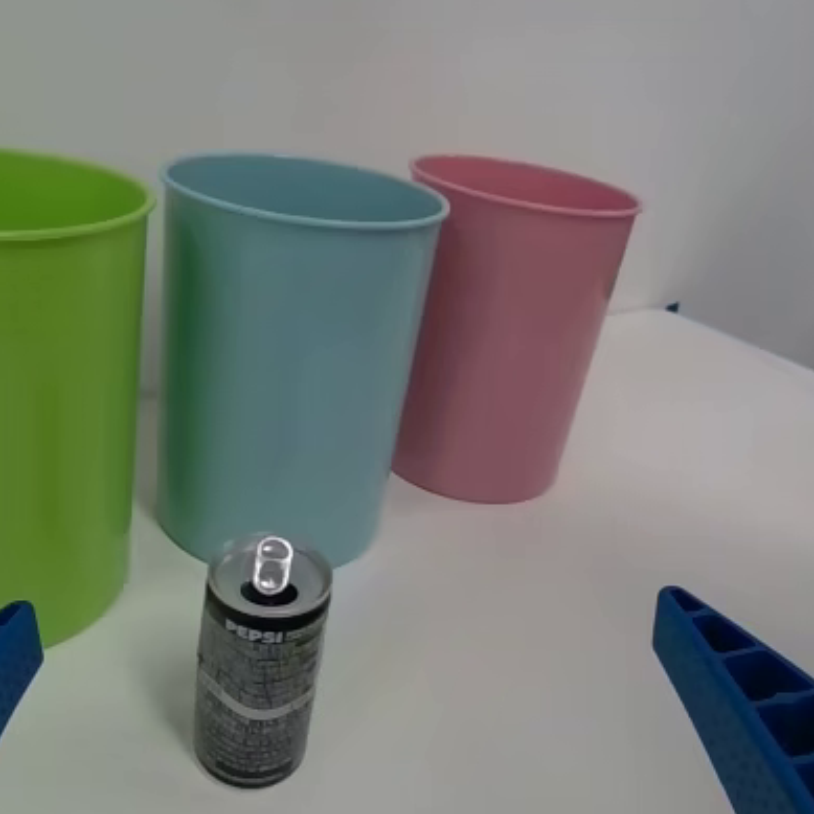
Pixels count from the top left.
> Find the pink bin and give the pixel.
(511,319)
> Locate the light blue bin with one point.
(294,346)
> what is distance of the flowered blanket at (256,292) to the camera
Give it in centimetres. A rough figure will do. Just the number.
no flowered blanket in this image
